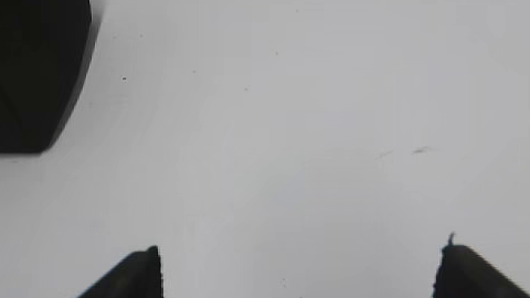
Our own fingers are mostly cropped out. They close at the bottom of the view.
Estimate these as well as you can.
To center the bag located at <6, 45> on the tool axis, the gripper moves 18 cm left and 1 cm up.
The approach depth from the fingertips to the bag located at <6, 45> is about 25 cm.
